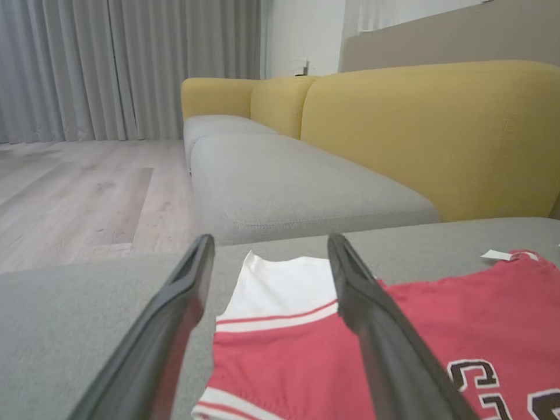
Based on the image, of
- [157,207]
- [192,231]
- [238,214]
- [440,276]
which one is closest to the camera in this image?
[440,276]

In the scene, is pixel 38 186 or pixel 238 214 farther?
pixel 38 186

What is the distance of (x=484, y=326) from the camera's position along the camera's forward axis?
0.798 feet

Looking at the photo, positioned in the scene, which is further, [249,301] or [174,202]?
[174,202]

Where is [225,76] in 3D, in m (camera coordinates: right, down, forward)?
(-0.639, -1.556, 3.358)

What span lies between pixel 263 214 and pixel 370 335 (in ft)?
1.692

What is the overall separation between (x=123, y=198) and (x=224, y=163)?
0.931 metres

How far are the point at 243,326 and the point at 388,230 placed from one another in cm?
32.7

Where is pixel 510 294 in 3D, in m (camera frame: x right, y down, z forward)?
(0.233, 0.085, 0.284)

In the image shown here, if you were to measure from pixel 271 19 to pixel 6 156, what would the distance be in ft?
9.133

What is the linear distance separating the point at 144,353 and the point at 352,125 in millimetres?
1202

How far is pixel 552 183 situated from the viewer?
72.0 centimetres

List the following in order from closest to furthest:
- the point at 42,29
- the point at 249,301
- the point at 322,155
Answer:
the point at 249,301 → the point at 322,155 → the point at 42,29

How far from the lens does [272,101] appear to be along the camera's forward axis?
2.047 metres

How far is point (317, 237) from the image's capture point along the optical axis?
441 mm

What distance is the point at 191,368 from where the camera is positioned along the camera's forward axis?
8.04 inches

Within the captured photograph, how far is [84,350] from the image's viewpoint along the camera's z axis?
214mm

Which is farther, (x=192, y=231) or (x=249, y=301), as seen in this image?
(x=192, y=231)

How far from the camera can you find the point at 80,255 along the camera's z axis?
3.252 ft

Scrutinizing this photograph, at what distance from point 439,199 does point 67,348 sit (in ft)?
2.718

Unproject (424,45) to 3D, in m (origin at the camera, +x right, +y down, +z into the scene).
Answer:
(0.585, -0.665, 1.179)

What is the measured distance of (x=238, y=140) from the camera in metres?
1.273

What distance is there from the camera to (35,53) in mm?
2679
